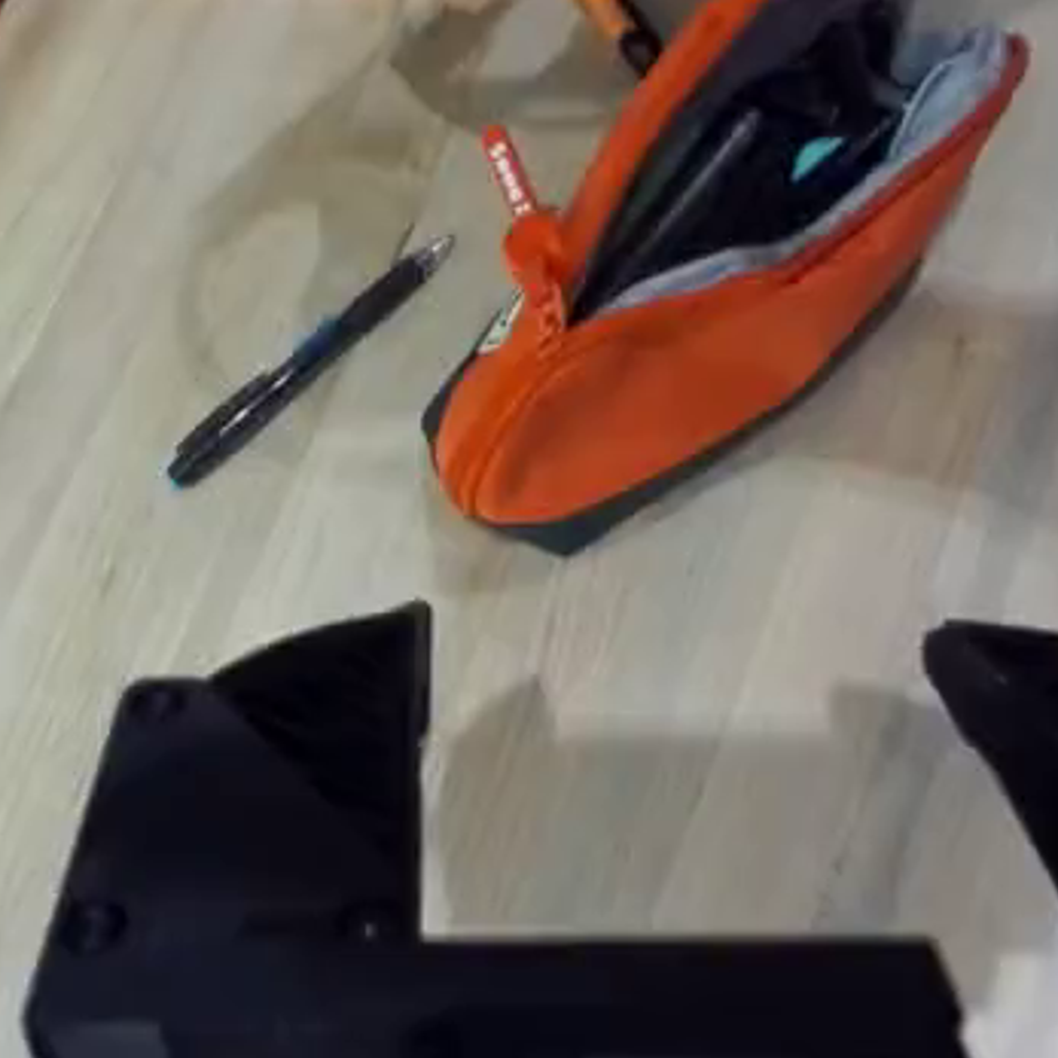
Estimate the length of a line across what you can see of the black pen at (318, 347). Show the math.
Actual span ≈ 14.5 cm
Edge pixels: (170, 479), (447, 235)
Span in pixels = √((447 - 170)² + (479 - 235)²) = 369 px
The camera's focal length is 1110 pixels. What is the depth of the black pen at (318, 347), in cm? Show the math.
Distance from the camera = focal length · actual span / span in pixels = 1110 · 14.5 / 369 = 43.6 cm
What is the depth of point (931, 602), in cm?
36.9
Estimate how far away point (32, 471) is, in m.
0.46
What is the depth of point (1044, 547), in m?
0.37
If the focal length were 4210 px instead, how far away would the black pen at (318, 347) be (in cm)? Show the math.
Distance from the camera = focal length · actual span / span in pixels = 4210 · 14.5 / 369 = 165.4 cm
